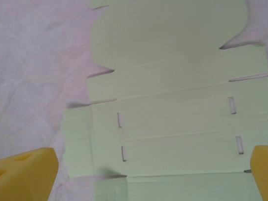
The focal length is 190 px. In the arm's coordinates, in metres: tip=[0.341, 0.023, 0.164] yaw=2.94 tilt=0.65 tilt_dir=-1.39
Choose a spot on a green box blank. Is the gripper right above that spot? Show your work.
Green box blank: at (177, 88)
Going straight down, the gripper lands at: (187, 128)
Offset right in the image ≈ -0.010 m
Offset up in the image ≈ 0.050 m
Image right, in the arm's axes = (cos(yaw), sin(yaw)) = (cos(2.94), sin(2.94)) = (-0.980, 0.200)
Image up, in the arm's axes = (-sin(yaw), cos(yaw)) = (-0.200, -0.980)
Move = offset right * image right + offset up * image up = -0.010 * (-0.980, 0.200) + 0.050 * (-0.200, -0.980) = (0.000, -0.051) m
Target = tip + move = (0.341, 0.023) + (0.000, -0.051) = (0.341, -0.028) m
Distance to move = sqrt(0.000^2 + (-0.051)^2) = 0.051 m
Lined up (within 0.02 m)? 0.051 >= 0.02, so no
